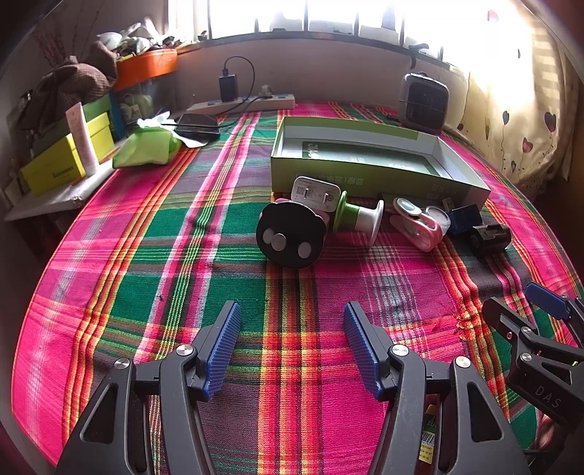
The distance from the camera to the surface at (427, 145) is 28 cm.
Of the surface at (320, 430) and the surface at (119, 193), nearest the camera position is the surface at (320, 430).
The distance from the camera to the surface at (280, 292) is 13 cm.
Measured from the camera, the surface at (288, 229) is 14 cm away.
The estimated depth of the surface at (107, 264) from the camera is 15 cm.
From the surface at (107, 264) to the surface at (427, 145) it is 43 cm.
The camera sees the surface at (337, 132) at a depth of 28 cm.
